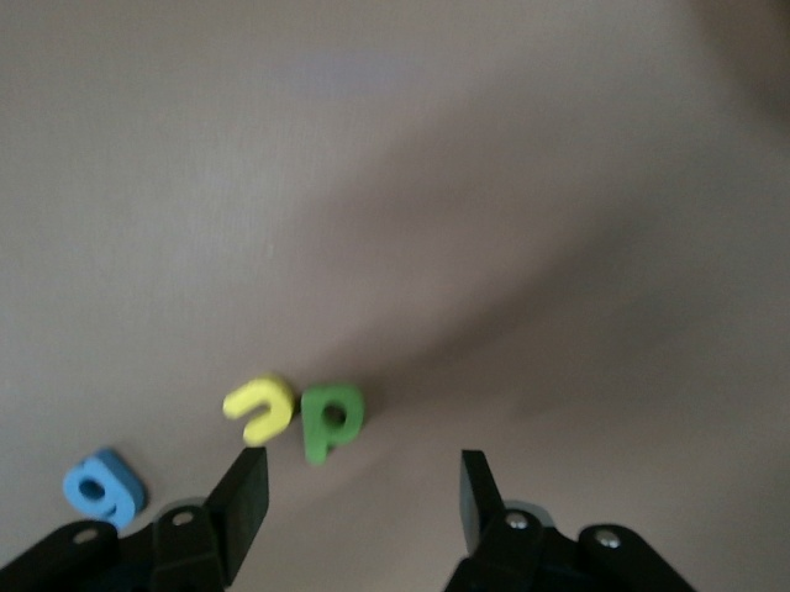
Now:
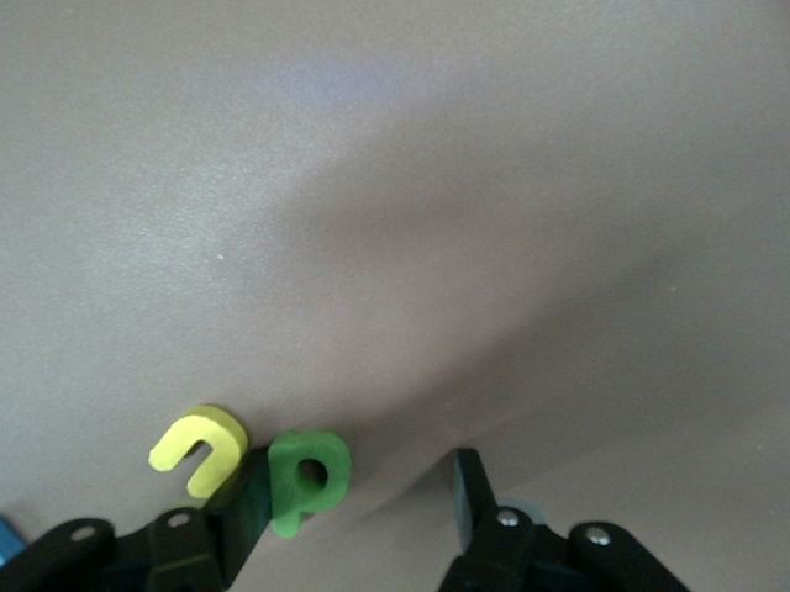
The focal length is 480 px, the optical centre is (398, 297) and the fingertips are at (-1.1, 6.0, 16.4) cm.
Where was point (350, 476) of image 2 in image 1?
[364, 416]
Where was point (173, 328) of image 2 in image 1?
[235, 306]
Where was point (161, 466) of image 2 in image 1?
[231, 415]
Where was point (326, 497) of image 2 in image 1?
[345, 432]
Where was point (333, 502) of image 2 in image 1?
[351, 435]
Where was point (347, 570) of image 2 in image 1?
[367, 487]
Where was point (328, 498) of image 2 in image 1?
[347, 433]
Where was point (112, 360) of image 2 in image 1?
[191, 334]
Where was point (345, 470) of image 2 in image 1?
[359, 412]
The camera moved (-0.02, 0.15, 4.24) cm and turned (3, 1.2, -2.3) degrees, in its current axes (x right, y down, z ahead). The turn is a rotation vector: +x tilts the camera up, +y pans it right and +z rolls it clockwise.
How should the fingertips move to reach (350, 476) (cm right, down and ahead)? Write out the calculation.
In image 1: (364, 416)
Lens distortion: small
With the camera's turn undone = (364, 416) rotated by (-3, -1.2, 2.3) degrees = (348, 442)
Disparity in y = 442 - 476 = -34 px
Pixels from centre = 442 - 297 = 145 px
Depth = (focal length * move down - pixels from centre * move ahead) / disparity = (480 * 0.15 - 145 * 4.24) / (-34) = (72 - 614.8) / (-34) = -542.8 / (-34) = 16.0 cm
Right of the camera = (x - centre x) * depth / focal length = (350 - 398) * 16.0 / 480 = -1.6 cm
Down from the camera = (y - centre y) * depth / focal length = (476 - 297) * 16.0 / 480 = 6.0 cm
From the fingertips = (right, down, depth) - fingertips = (-1.6, 6.0, 16.0) - (-1.1, 6.0, 16.4) = (-0.5, 0.0, -0.4) cm
Would the fingertips close on that exact spot? yes
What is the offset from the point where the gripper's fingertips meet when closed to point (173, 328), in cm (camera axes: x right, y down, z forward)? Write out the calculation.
In image 1: (235, 306)
Lens distortion: small
With the camera's turn undone = (235, 306) rotated by (-3, -1.2, 2.3) degrees = (223, 325)
Disparity in x = 223 - 173 = 50 px
Pixels from centre = 223 - 398 = -175 px
Depth = (focal length * move right - pixels from centre * move ahead) / disparity = (480 * (-0.02) - (-175) * 4.24) / 50 = (-9.6 - (-742)) / 50 = 732.4 / 50 = 14.6 cm
Right of the camera = (x - centre x) * depth / focal length = (173 - 398) * 14.6 / 480 = -6.8 cm
Down from the camera = (y - centre y) * depth / focal length = (328 - 297) * 14.6 / 480 = 0.9 cm
From the fingertips = (right, down, depth) - fingertips = (-6.8, 0.9, 14.6) - (-1.1, 6.0, 16.4) = (-5.7, -5.1, -1.8) cm
Would the fingertips close on that exact spot? no
